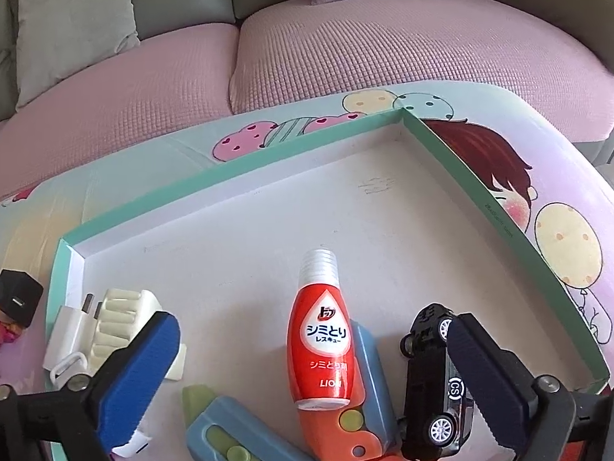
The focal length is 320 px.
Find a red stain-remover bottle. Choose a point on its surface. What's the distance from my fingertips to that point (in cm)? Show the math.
Where the fingertips would meet: at (313, 309), depth ≈ 12.9 cm
Red stain-remover bottle: at (320, 345), depth ≈ 11.9 cm
Ahead = object depth − fingertip depth = 11.9 − 12.9 = -1.0 cm
Right of the fingertips ≈ 0.3 cm
Down from the fingertips ≈ 1.2 cm
Total distance = √(ahead² + right² + down²) = √((-1.0)² + 0.3² + 1.2²) = 1.6 cm
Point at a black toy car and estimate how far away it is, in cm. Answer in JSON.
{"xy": [437, 419], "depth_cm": 10.2}
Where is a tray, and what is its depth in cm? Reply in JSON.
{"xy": [416, 231], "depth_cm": 19.5}
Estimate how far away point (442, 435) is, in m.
0.098
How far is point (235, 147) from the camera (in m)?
0.277
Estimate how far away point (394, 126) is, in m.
0.235
